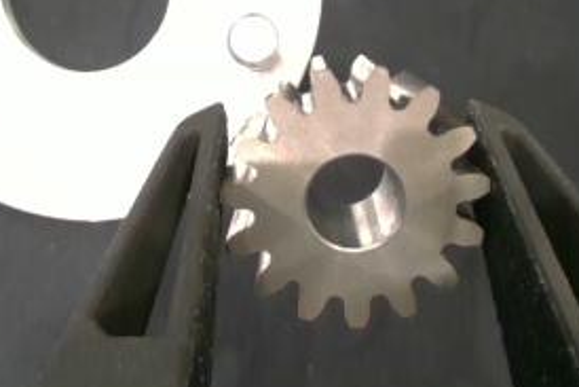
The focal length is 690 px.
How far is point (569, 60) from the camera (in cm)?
20.5
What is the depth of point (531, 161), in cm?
10.1
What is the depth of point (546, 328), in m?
0.081
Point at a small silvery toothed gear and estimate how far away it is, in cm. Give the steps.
Pixel: (328, 223)
Edges: (298, 290), (422, 83)
Span in pixels = √((422 - 298)² + (290 - 83)²) = 241 px
True span ≈ 3.7 cm
Depth = focal length · true span / span in pixels = 690 · 3.7 / 241 = 10.6 cm
